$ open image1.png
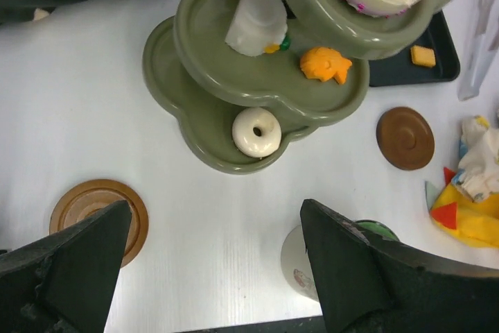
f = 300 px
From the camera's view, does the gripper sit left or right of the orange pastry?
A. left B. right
A
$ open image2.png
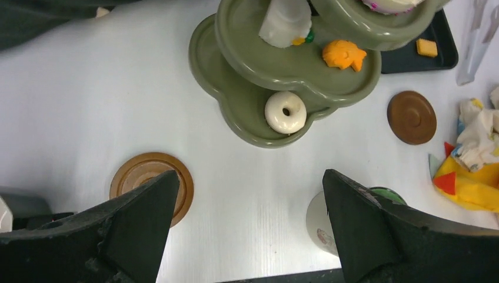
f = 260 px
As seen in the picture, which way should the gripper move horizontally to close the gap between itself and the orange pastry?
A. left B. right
B
